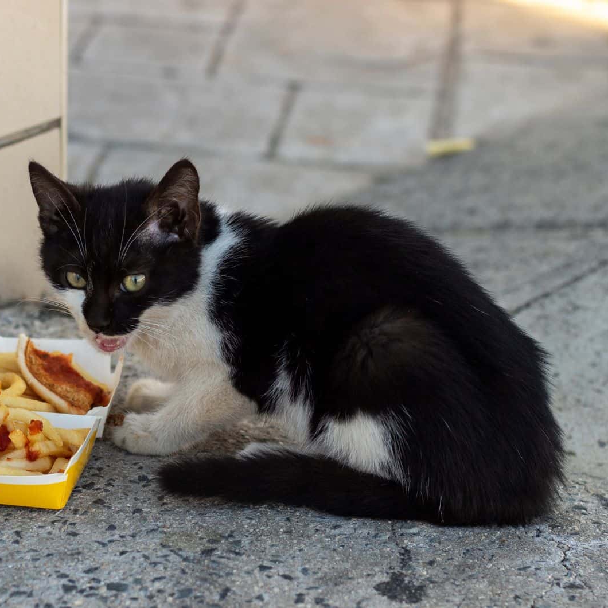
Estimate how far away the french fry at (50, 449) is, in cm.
287.5
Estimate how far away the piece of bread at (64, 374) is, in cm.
324.8
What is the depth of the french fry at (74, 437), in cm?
291.2
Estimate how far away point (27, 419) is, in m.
2.895
